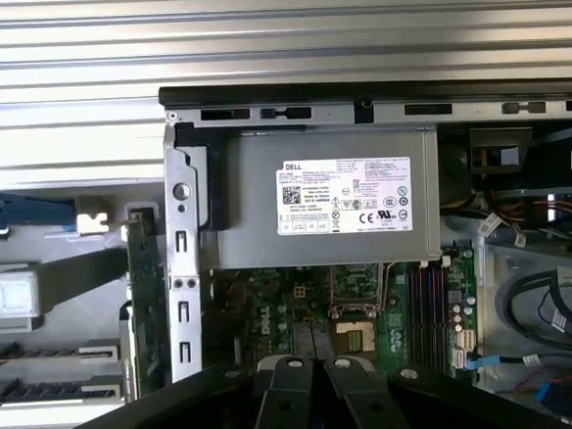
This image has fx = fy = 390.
- Range to the ram located at [428, 314] (cm)? Answer in JSON.
- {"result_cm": 36.4}
- Range to the spot at [143, 294] (cm)? Answer in JSON.
- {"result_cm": 31.3}
- Range to the spot at [75, 119] (cm)? Answer in JSON.
- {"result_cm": 37.5}
